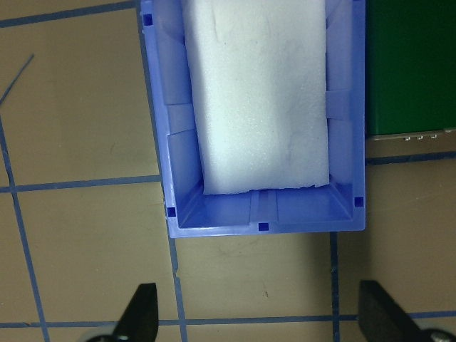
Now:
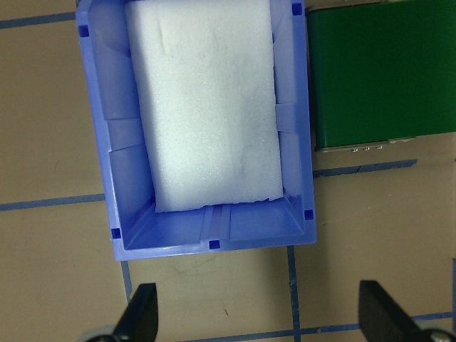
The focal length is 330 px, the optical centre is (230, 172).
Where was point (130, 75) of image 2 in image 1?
[184, 61]
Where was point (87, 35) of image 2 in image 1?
[151, 23]
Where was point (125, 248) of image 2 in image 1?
[179, 226]
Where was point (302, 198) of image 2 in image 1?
[353, 185]
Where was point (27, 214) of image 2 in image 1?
[85, 192]
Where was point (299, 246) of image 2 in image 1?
[343, 234]
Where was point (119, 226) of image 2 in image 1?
[174, 206]
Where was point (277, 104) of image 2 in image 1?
[328, 91]
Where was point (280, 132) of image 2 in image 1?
[330, 119]
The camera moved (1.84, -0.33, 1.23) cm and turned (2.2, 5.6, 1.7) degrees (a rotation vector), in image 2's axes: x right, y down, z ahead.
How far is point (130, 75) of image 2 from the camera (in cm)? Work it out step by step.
Match in image 1: (184, 61)
Lens distortion: small
Without the rotation = (184, 61) rotated by (-2.2, -5.6, -1.7) degrees = (148, 75)
Shift in x = 148 - 130 = 18 px
Pixels from centre = 148 - 230 = -82 px
Depth = (focal length * move right - pixels from centre * move ahead) / shift = (330 * 1.84 - (-82) * 1.23) / 18 = (607.2 - (-100.86)) / 18 = 708.06 / 18 = 39.3 cm
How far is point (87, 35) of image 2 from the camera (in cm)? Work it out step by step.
Match in image 1: (151, 23)
Lens distortion: small
Without the rotation = (151, 23) rotated by (-2.2, -5.6, -1.7) degrees = (113, 37)
Shift in x = 113 - 87 = 26 px
Pixels from centre = 113 - 230 = -117 px
Depth = (focal length * move right - pixels from centre * move ahead) / shift = (330 * 1.84 - (-117) * 1.23) / 26 = (607.2 - (-143.91)) / 26 = 751.11 / 26 = 28.9 cm
